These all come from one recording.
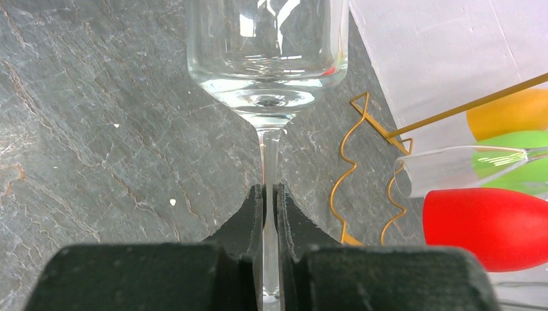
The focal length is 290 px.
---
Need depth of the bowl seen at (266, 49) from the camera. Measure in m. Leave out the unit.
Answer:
0.095
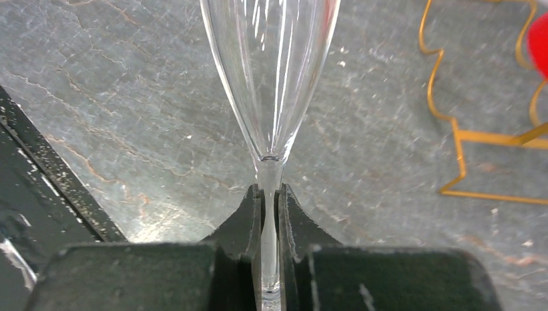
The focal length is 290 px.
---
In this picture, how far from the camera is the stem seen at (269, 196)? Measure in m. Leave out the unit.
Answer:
0.123
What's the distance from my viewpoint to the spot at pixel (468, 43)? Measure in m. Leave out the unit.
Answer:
0.435
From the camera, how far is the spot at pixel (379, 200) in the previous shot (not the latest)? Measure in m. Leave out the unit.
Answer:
0.556
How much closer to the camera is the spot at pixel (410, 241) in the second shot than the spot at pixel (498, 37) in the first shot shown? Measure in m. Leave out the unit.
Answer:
0.197
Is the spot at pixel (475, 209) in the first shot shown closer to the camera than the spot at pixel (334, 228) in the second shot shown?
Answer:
yes
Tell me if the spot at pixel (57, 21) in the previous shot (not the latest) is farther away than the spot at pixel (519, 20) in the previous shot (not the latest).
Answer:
no
